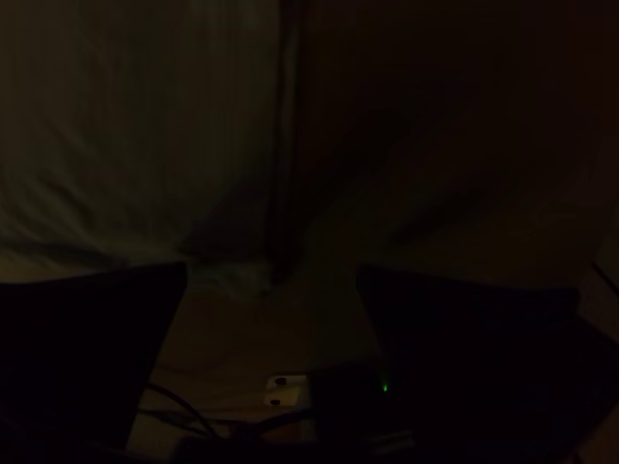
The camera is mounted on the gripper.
Q1. Checking: how far is the spot at pixel (x=327, y=311) from my camera right now?
A1. 144 millimeters

Q2. Say how far the spot at pixel (x=201, y=109) is from the spot at pixel (x=464, y=66).
A2. 94 millimeters

Q3. Find the distance between the spot at pixel (x=448, y=79) and the camera.
A3. 86 millimeters

